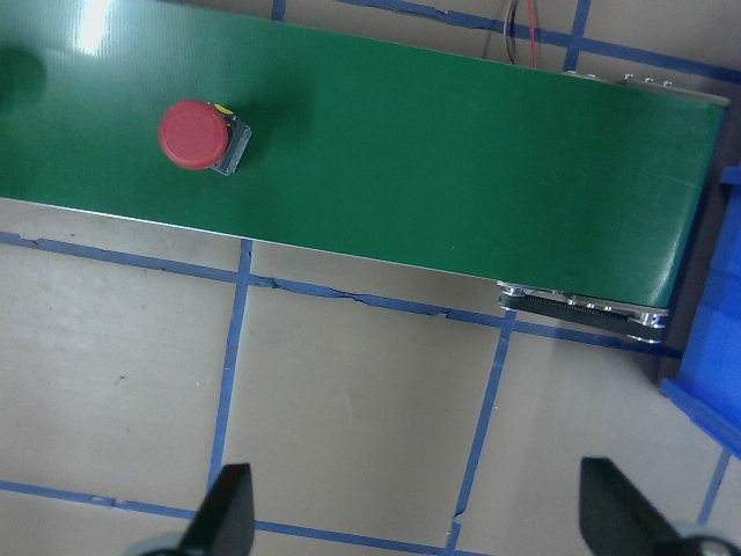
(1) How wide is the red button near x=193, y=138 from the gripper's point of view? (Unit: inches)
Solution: roughly 1.6 in
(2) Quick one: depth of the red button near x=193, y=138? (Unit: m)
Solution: roughly 0.328 m
